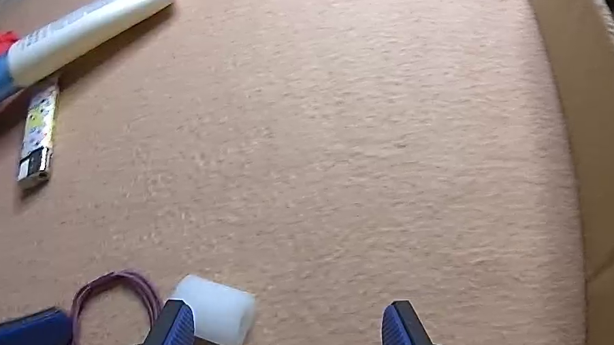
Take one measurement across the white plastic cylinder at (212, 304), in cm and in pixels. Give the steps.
Physical size ≈ 2.1 cm
Opposite edges: (201, 338), (220, 284)
Size in the image = √((220 - 201)² + (338 - 284)²) = 57 px
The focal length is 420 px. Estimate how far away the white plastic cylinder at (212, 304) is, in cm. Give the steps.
Depth = focal length × physical size / size in the image = 420 × 2.1 / 57 = 15.5 cm
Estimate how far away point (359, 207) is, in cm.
15.5
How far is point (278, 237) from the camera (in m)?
0.159
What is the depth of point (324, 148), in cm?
16.9
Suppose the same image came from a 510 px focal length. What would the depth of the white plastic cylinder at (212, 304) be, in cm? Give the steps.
Depth = focal length × physical size / size in the image = 510 × 2.1 / 57 = 18.8 cm
